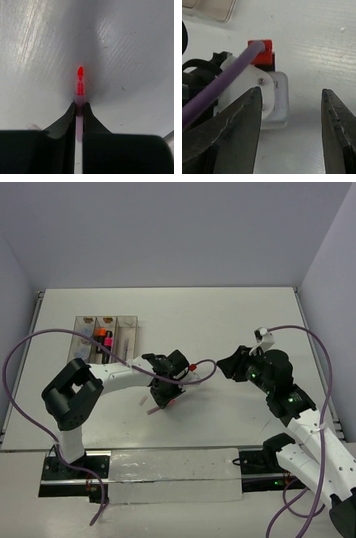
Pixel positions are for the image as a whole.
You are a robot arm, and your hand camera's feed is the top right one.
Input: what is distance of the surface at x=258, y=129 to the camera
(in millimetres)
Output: Its depth is about 146 millimetres.
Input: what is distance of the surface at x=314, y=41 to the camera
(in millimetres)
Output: Its depth is about 372 millimetres.
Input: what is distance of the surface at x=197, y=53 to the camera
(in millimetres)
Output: Its depth is about 504 millimetres.
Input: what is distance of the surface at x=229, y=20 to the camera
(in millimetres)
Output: Its depth is about 471 millimetres.
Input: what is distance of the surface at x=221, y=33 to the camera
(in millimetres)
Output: Its depth is about 478 millimetres.
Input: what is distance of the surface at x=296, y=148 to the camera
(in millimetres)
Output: Its depth is about 365 millimetres.
